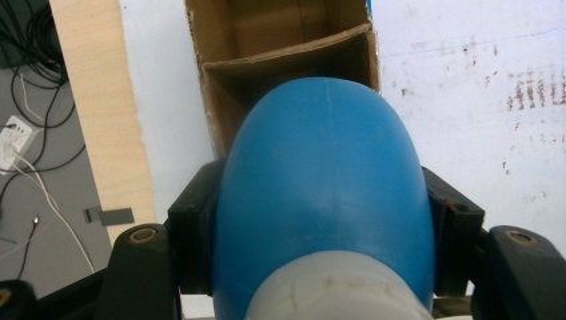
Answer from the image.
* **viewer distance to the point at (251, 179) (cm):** 7.5
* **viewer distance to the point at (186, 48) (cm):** 33.2
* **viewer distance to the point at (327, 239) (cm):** 6.5
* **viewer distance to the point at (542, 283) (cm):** 5.5
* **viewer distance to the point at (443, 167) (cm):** 33.8
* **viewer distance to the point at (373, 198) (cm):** 7.0
